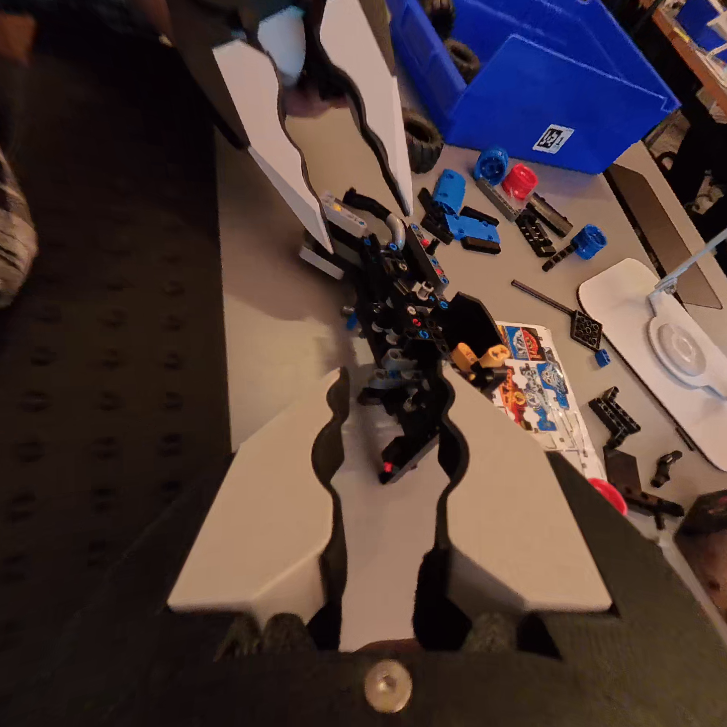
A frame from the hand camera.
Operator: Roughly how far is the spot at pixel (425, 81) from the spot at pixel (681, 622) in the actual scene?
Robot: 510 mm
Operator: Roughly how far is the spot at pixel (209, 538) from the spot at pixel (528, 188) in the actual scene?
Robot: 461 mm
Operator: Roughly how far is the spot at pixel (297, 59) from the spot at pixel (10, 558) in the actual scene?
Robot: 269 mm
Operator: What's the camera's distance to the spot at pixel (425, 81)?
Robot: 447 mm
